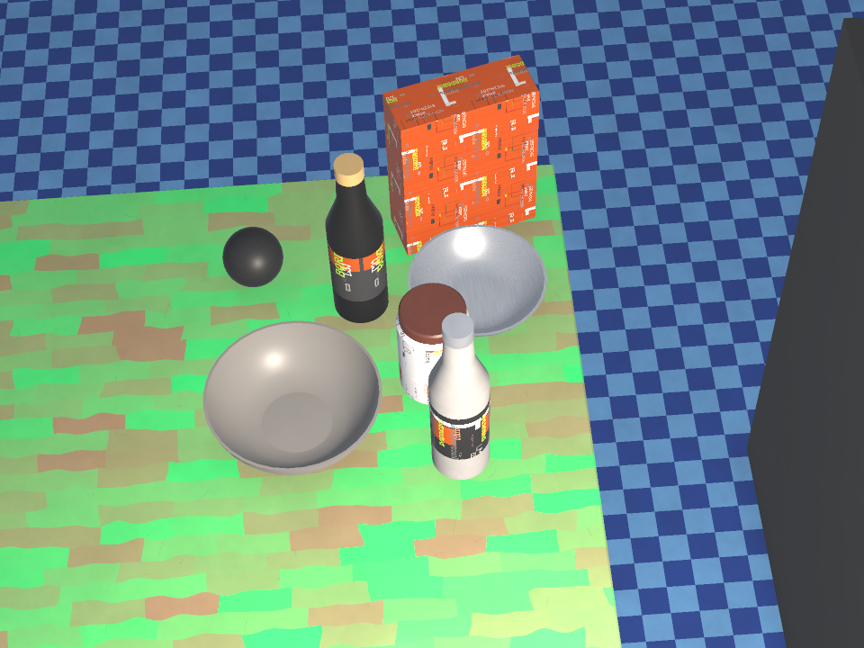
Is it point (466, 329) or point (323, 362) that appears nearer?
point (466, 329)

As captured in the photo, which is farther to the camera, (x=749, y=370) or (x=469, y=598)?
(x=749, y=370)

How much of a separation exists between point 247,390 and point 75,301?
239 mm

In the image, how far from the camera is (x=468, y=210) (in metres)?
1.986

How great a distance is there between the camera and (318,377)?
1.909 meters

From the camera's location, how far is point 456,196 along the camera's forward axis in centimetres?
196.0

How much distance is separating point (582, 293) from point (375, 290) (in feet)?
3.138

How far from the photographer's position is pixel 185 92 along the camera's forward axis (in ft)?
10.181

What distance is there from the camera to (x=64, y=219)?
2.056 meters

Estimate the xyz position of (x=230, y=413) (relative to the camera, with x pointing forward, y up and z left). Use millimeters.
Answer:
(1873, -93, 210)

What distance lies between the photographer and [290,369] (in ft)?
6.270

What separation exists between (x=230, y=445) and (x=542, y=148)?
1305 mm

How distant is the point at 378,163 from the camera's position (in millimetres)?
2999

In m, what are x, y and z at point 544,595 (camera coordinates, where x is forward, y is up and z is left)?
(1.764, -0.267, -0.110)

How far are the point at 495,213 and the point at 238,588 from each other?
0.521m

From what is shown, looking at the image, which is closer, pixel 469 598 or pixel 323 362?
pixel 469 598

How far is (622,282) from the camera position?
2.843 metres
